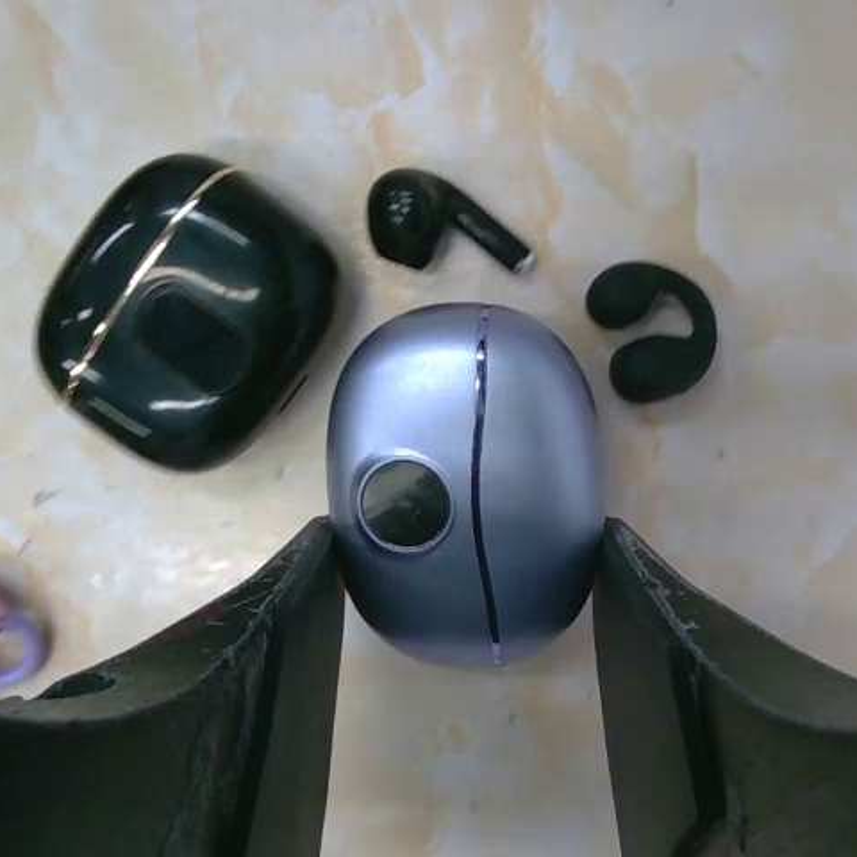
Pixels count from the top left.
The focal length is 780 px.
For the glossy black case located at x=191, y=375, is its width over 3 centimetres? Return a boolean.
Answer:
True
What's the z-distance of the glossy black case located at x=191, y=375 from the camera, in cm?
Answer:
About 13.1 centimetres.
